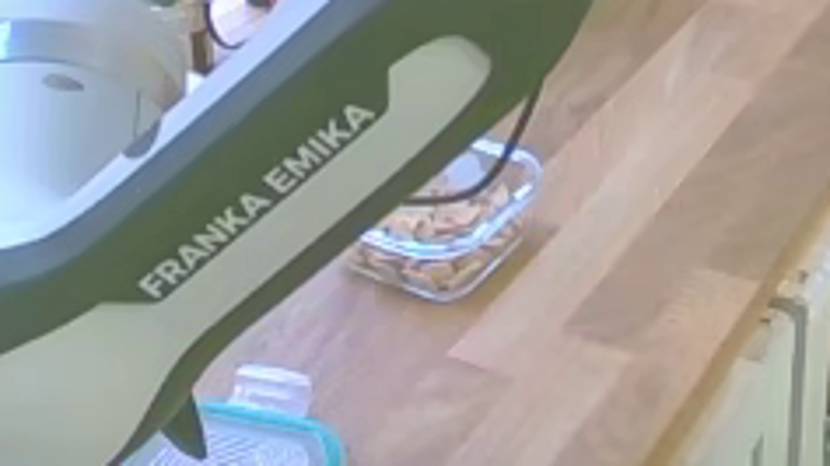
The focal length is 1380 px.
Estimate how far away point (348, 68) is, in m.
0.34
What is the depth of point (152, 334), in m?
0.38
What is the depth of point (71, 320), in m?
0.37
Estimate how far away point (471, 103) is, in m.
0.36
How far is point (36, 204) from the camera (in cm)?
39.5
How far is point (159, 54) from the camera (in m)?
0.47
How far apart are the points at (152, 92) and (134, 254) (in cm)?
10.6
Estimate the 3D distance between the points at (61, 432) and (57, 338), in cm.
3.3
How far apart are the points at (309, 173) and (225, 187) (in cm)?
2.2
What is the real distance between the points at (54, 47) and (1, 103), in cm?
2.8
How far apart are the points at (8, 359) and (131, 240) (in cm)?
5.0
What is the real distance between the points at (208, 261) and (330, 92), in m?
0.06
